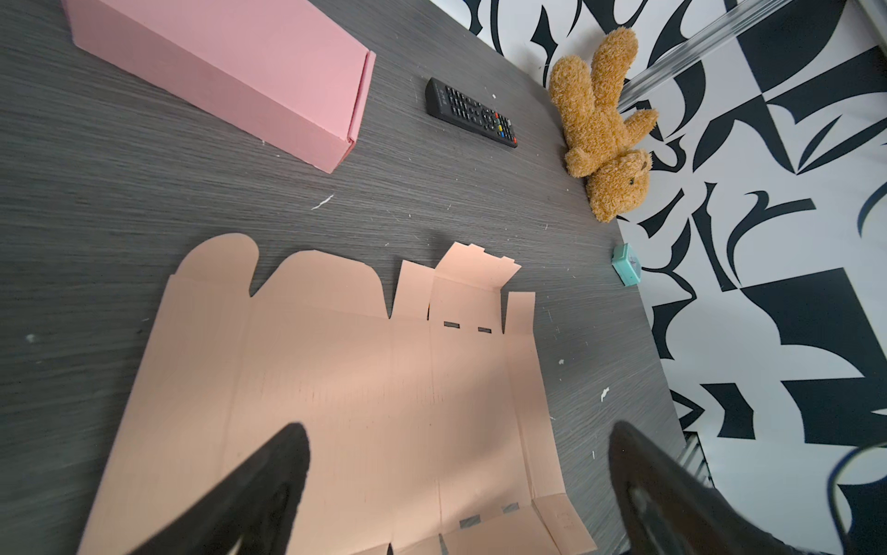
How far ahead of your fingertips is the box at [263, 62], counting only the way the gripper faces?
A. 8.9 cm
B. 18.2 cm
B.
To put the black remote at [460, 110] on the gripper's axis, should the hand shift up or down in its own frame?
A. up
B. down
A.
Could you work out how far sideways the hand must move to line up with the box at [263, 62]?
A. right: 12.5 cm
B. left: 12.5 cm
B.
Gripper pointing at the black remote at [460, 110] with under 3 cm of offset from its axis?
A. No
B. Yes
A.
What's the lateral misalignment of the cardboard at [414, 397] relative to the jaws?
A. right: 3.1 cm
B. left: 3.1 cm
B.
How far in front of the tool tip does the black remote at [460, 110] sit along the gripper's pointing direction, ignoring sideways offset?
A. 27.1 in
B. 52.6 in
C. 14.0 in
C.
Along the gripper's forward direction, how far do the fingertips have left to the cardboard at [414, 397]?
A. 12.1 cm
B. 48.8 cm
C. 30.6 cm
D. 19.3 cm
A.
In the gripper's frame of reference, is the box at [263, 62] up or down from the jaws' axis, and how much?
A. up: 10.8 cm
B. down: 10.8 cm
A.
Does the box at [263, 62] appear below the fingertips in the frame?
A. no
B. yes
A.
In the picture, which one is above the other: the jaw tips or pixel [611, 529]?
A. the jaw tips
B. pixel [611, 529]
A.
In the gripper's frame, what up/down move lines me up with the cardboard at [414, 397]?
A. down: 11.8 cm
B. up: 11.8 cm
A.
